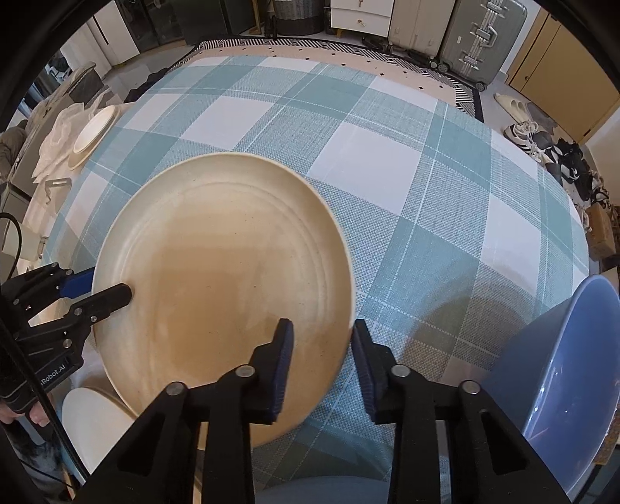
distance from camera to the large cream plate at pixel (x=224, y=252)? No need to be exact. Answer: around 16 cm
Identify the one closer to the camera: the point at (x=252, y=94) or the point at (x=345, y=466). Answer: the point at (x=345, y=466)
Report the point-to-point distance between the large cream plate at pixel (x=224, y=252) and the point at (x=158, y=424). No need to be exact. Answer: around 13 cm
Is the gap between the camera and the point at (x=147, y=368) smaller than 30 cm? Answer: yes
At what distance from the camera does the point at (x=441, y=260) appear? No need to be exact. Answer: around 17 cm
